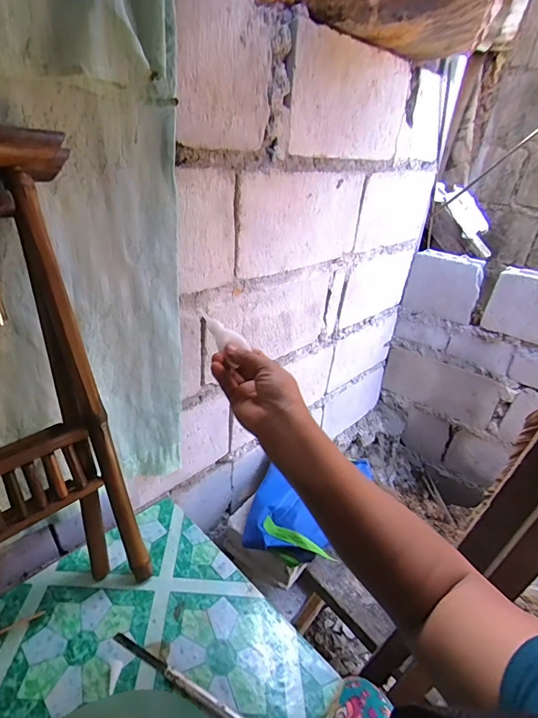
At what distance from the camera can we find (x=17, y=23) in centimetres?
39.6

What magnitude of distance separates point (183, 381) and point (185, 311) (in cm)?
12.8

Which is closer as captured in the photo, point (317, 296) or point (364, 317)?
point (317, 296)

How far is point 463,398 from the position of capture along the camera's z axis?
130.0 cm

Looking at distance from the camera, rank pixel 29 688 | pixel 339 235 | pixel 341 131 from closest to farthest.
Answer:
pixel 29 688
pixel 341 131
pixel 339 235

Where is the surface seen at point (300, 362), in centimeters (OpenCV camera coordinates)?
(8.3, 1.2, 100.3)

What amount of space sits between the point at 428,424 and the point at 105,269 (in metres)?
1.238

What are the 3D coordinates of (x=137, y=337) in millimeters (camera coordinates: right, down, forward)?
(-209, -32, 612)

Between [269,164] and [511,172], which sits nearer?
[269,164]

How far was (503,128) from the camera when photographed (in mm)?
1672

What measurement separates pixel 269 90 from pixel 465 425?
3.835 ft

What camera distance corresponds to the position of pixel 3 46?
394 mm

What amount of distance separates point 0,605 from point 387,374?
1.274 metres

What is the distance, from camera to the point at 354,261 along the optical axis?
39.95 inches

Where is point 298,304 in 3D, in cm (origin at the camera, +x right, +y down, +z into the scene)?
(6.9, -12.7, 90.8)

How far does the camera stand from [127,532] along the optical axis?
53.3 centimetres

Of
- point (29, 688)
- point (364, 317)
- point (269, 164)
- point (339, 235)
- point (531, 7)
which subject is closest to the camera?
point (29, 688)

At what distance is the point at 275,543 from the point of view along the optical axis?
0.828 m

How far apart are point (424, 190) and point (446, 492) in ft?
3.397

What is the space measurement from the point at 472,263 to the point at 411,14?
707mm

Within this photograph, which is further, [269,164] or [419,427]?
[419,427]

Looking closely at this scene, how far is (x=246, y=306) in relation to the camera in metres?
0.772

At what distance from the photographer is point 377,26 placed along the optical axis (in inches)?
29.02
